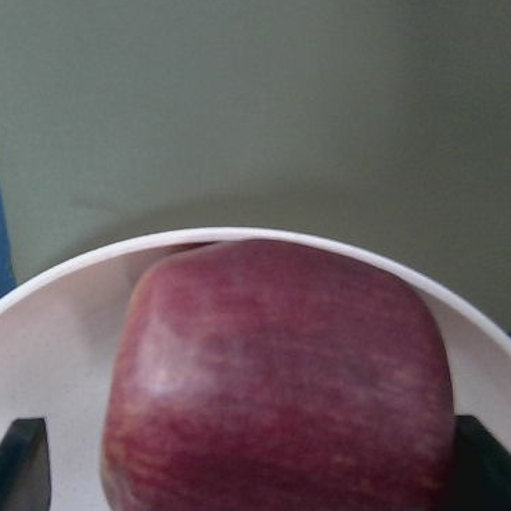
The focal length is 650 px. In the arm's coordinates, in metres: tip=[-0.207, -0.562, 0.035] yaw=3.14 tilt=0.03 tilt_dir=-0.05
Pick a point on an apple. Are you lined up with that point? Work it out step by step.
Apple: at (277, 438)
Spot straight below the gripper: (242, 434)
Gap right in the picture ≈ 0.006 m
Gap up in the picture ≈ 0.015 m
Picture right, in the arm's axes = (cos(yaw), sin(yaw)) = (cos(3.14), sin(3.14)) = (-1.000, 0.002)
Picture up, in the arm's axes = (-sin(yaw), cos(yaw)) = (-0.002, -1.000)
Move = gap right × picture right + gap up × picture up = 0.006 × (-1.000, 0.002) + 0.015 × (-0.002, -1.000) = (-0.006, -0.015) m
New position = tip + move = (-0.207, -0.562) + (-0.006, -0.015) = (-0.213, -0.577) m
Length of the move = √((-0.006)² + (-0.015)²) = 0.016 m
Lined up (within 0.02 m)? 0.016 < 0.02, so yes
